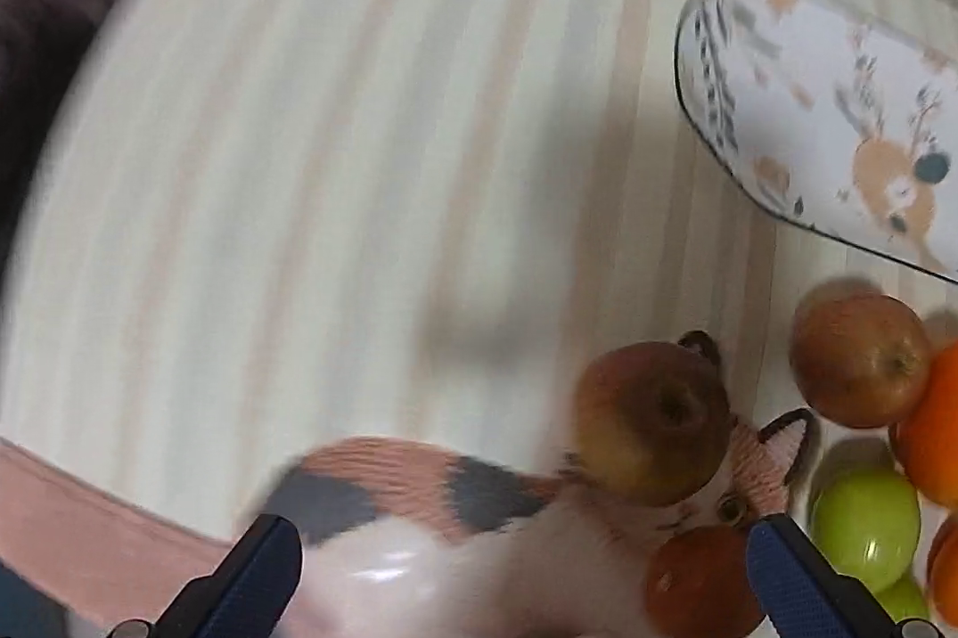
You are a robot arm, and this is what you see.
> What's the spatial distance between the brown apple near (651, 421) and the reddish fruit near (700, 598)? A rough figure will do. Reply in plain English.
The segment joining the brown apple near (651, 421) and the reddish fruit near (700, 598) has a length of 7 centimeters.
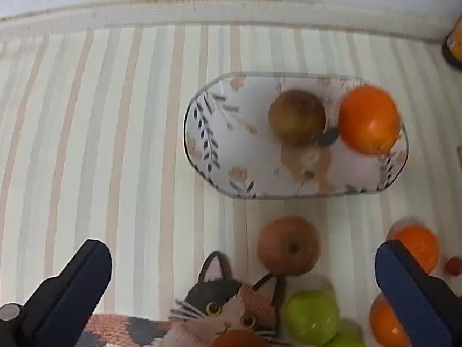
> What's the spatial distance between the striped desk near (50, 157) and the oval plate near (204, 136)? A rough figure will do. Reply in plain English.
The segment joining the striped desk near (50, 157) and the oval plate near (204, 136) has a length of 20 centimeters.
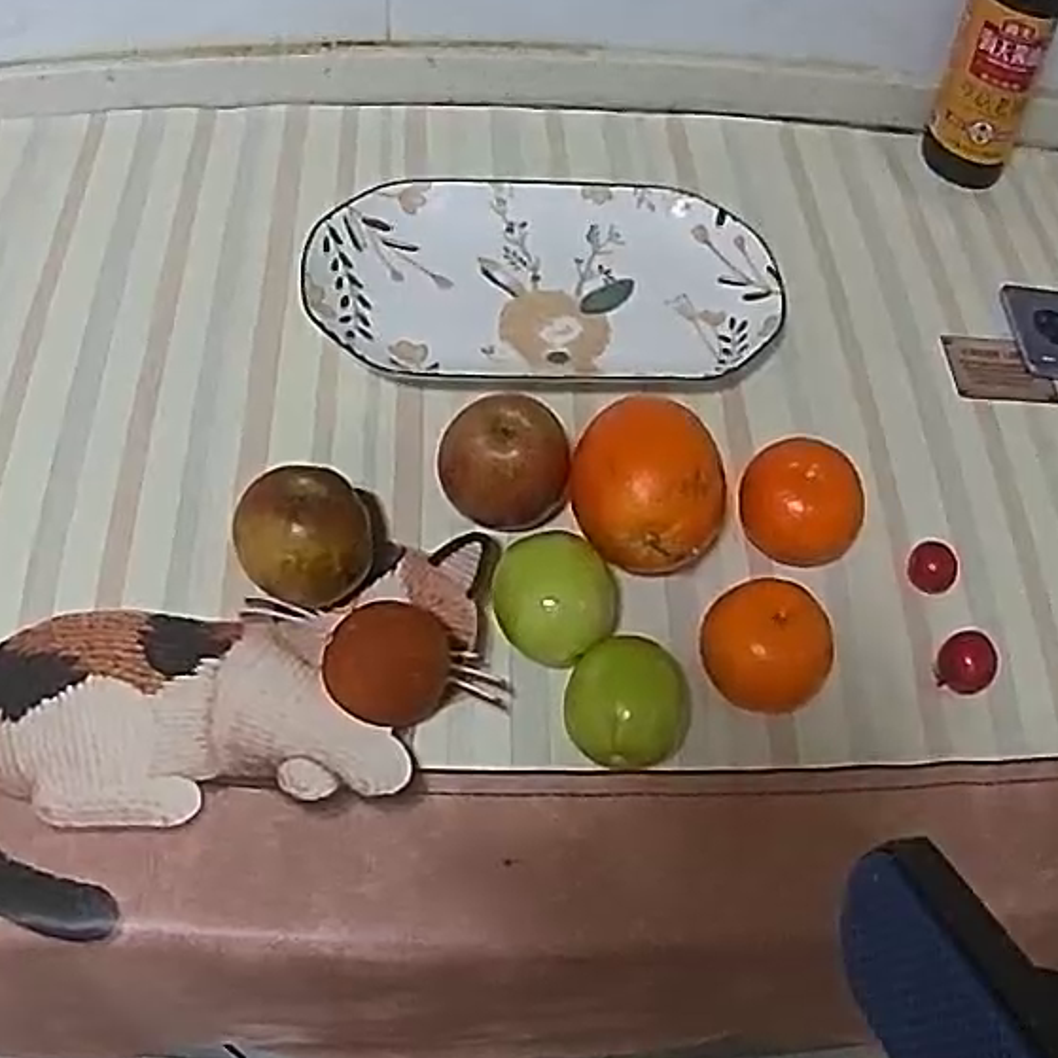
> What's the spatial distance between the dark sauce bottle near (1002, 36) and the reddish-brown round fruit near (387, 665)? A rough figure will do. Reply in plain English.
The segment joining the dark sauce bottle near (1002, 36) and the reddish-brown round fruit near (387, 665) has a length of 56 centimeters.
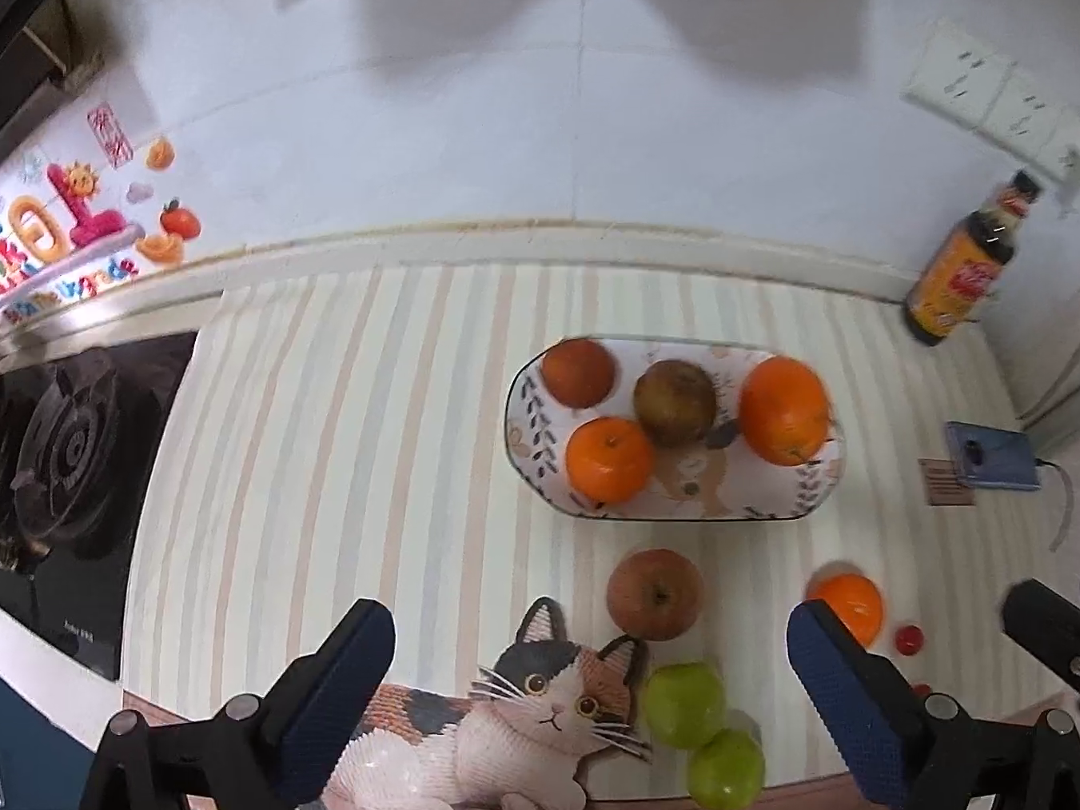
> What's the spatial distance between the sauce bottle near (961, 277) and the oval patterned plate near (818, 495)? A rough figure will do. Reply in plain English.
The segment joining the sauce bottle near (961, 277) and the oval patterned plate near (818, 495) has a length of 30 centimeters.
